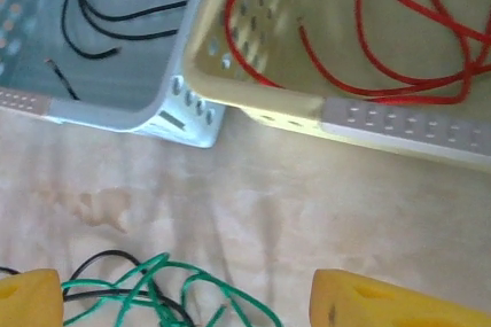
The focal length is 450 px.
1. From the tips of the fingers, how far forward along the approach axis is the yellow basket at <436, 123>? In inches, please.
2.5 in
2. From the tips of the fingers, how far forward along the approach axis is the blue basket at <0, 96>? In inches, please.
6.1 in
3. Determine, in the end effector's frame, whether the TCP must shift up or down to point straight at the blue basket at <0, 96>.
down
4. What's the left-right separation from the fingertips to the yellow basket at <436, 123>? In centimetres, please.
8.3 cm right
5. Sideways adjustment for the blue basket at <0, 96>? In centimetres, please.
9.8 cm left
